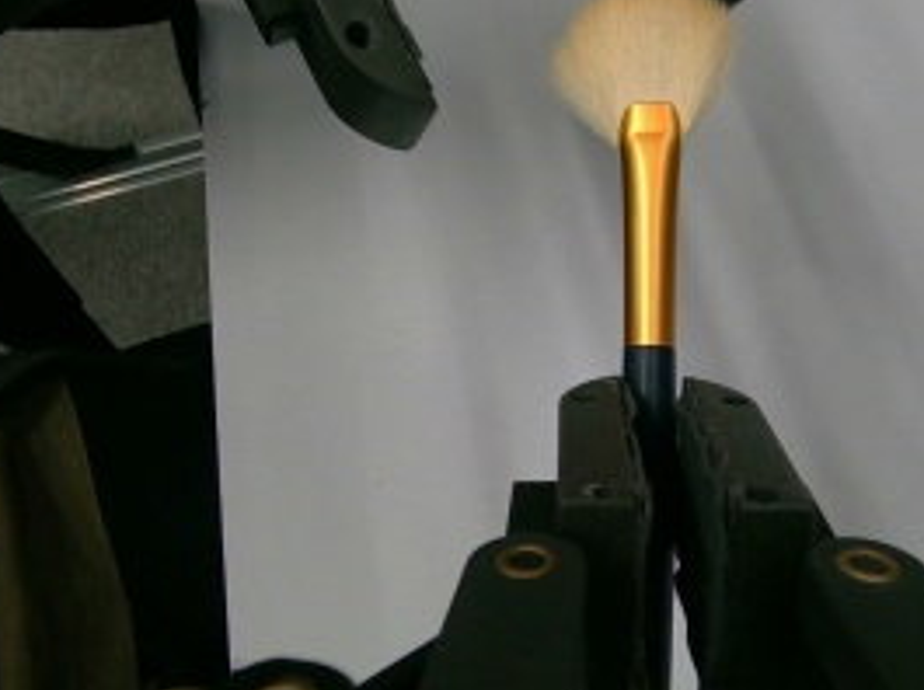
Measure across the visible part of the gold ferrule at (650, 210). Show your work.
Actual size: about 2.7 cm
Opposite edges: (650, 102), (650, 343)
Size in pixels = 343 - 102 = 241 px
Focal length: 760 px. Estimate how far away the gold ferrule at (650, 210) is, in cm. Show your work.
Depth = focal length * actual size / size in pixels = 760 * 2.7 / 241 = 8.5 cm
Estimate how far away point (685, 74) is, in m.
0.086
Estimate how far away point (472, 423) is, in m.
0.213
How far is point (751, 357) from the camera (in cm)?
21.0
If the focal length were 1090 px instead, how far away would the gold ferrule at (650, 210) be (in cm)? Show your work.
Depth = focal length * actual size / size in pixels = 1090 * 2.7 / 241 = 12.2 cm
